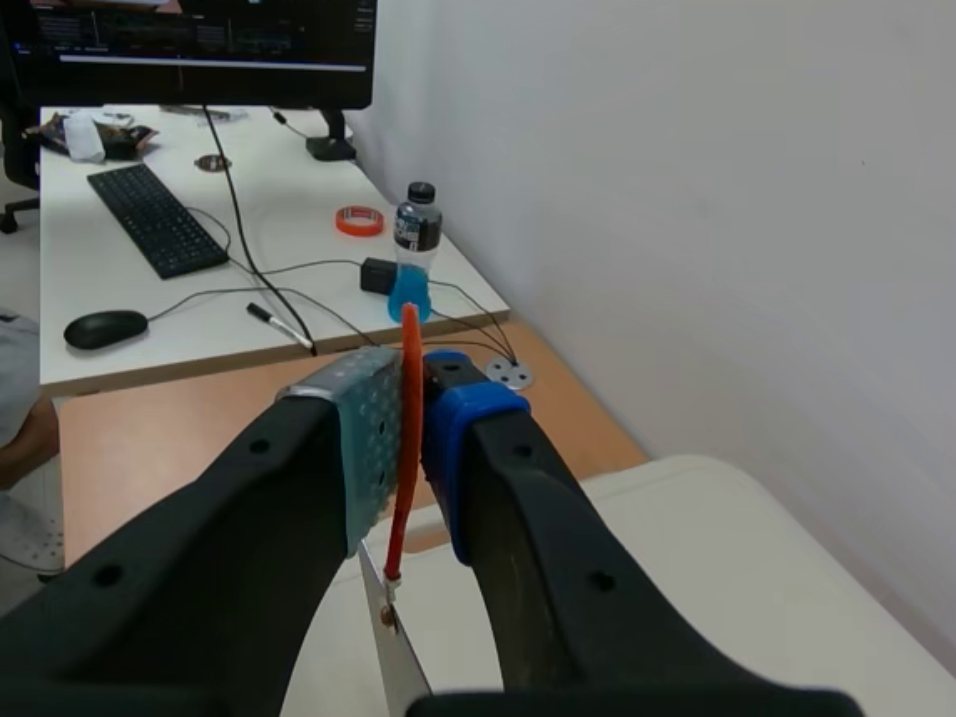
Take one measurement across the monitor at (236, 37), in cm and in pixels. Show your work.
True span ≈ 61.4 cm
Edge pixels: (4, 37), (375, 37)
Span in pixels = 375 - 4 = 371 px
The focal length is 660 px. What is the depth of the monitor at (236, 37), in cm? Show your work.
Distance from the camera = focal length · true span / span in pixels = 660 · 61.4 / 371 = 109.2 cm
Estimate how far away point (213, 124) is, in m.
1.59
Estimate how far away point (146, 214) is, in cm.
117.5
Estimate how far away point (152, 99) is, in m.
1.18
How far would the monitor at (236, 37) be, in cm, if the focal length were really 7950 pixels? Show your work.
Distance from the camera = focal length · true span / span in pixels = 7950 · 61.4 / 371 = 1315.7 cm
